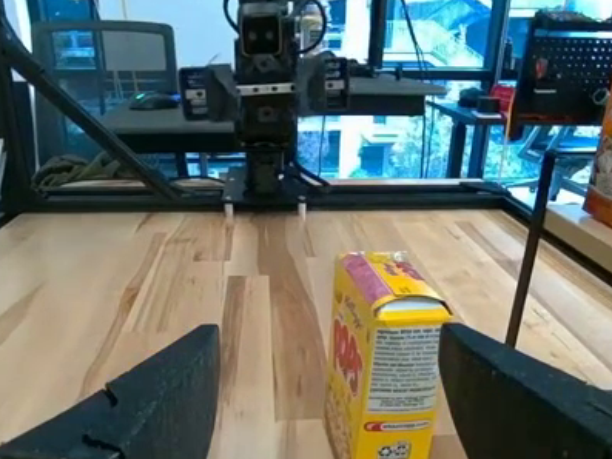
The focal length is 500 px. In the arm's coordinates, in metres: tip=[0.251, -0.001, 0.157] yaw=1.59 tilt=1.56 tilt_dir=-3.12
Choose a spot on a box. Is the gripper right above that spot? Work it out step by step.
Box: at (390, 310)
Spot straight below the gripper: below the picture
Offset right in the picture: about 0.037 m
Offset up in the picture: about 0.112 m
Picture right, in the arm's axes = (cos(yaw), sin(yaw)) = (cos(1.59), sin(1.59)) = (-0.019, 1.000)
Picture up, in the arm's axes = (-sin(yaw), cos(yaw)) = (-1.000, -0.019)
Move = offset right * picture right + offset up * picture up = 0.037 * (-0.019, 1.000) + 0.112 * (-1.000, -0.019) = (-0.113, 0.035) m
Target = tip + move = (0.251, -0.001) + (-0.113, 0.035) = (0.138, 0.034) m
Length of the move = sqrt((-0.113)^2 + 0.035^2) = 0.118 m
Lined up (within 0.02 m)? 0.118 >= 0.02, so no
